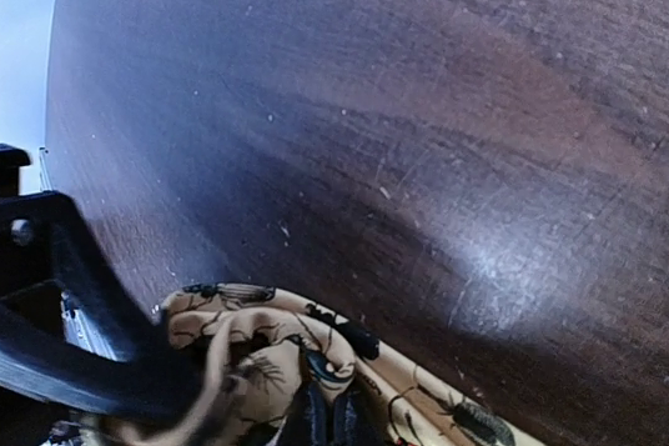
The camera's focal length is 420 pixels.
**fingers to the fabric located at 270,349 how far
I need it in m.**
0.02

